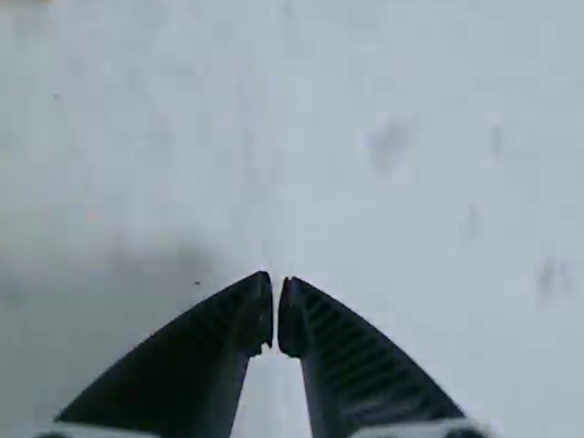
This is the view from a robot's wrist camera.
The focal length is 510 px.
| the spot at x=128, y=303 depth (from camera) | 15.5 cm. |
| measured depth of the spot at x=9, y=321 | 14.4 cm. |
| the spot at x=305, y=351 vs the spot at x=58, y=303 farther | The spot at x=58, y=303. |
